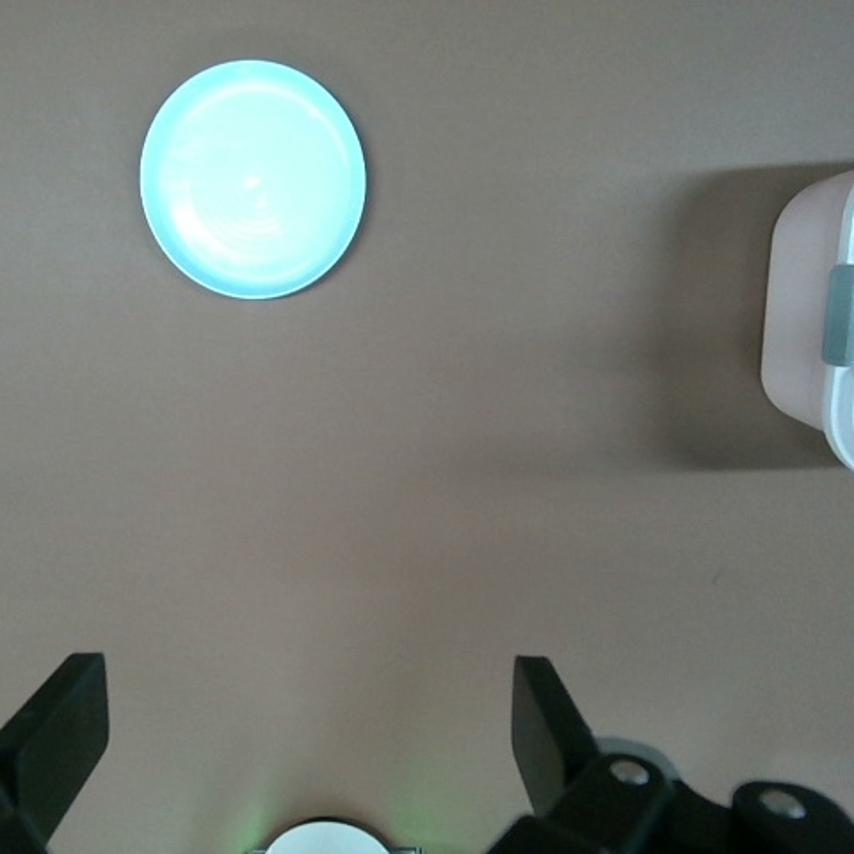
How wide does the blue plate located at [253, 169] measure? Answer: 0.185 m
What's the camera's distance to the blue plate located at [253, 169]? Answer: 0.569 m
